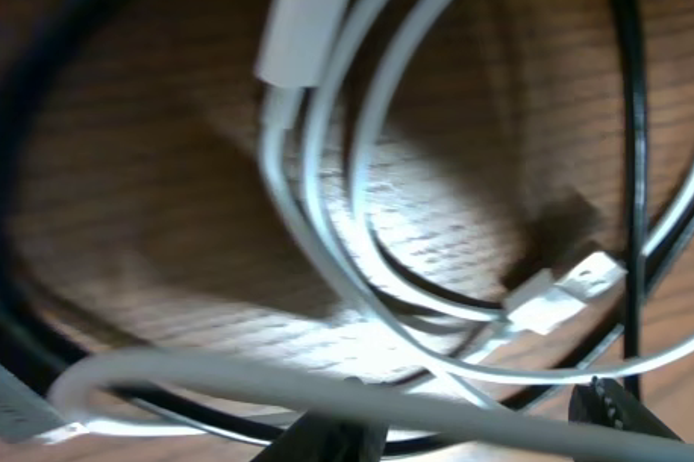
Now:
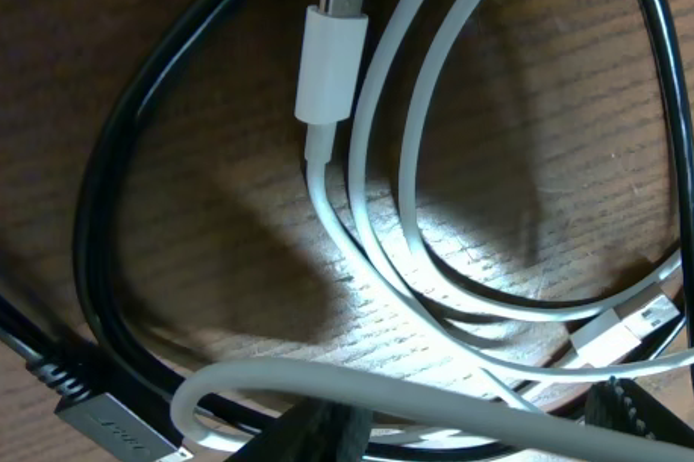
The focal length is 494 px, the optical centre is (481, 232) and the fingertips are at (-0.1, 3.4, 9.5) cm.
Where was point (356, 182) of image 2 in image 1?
[310, 158]
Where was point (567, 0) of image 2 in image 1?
[546, 3]
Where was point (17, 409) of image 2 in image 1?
out of view
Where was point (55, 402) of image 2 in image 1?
out of view
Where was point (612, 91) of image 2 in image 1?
[578, 101]
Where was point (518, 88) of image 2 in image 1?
[485, 83]
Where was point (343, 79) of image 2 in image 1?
[314, 43]
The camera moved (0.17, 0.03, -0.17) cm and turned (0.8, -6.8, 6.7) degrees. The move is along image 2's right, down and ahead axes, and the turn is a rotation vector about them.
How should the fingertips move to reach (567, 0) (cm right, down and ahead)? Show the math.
In image 1: (546, 3)
Lens distortion: small
Corrected for the turn = (546, 3) rotated by (-0.8, 6.8, -6.7) degrees = (579, -3)
Disparity in x = 579 - 567 = 12 px
Pixels from centre = 579 - 481 = 98 px
Depth = (focal length * move right - pixels from centre * move ahead) / disparity = (494 * 0.17 - 98 * (-0.17)) / 12 = (83.98 - (-16.66)) / 12 = 100.64 / 12 = 8.4 cm
Right of the camera = (x - centre x) * depth / focal length = (567 - 481) * 8.4 / 494 = 1.5 cm
Down from the camera = (y - centre y) * depth / focal length = (0 - 232) * 8.4 / 494 = -3.9 cm
Offset = (right, down, depth) - fingertips = (1.5, -3.9, 8.4) - (-0.1, 3.4, 9.5) = (1.6, -7.3, -1.1) cm
Between the fingers? no
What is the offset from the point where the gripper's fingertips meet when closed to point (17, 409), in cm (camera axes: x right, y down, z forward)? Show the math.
In image 1: out of view, so can't triangulate
Estimated depth: about 9.1 cm
Right of the camera = (x - centre x) * depth / focal length = (17 - 481) * 9.1 / 494 = -8.5 cm
Down from the camera = (y - centre y) * depth / focal length = (409 - 232) * 9.1 / 494 = 3.3 cm
Offset = (right, down, depth) - fingertips = (-8.5, 3.3, 9.1) - (-0.1, 3.4, 9.5) = (-8.4, -0.1, -0.4) cm
Between the fingers? no
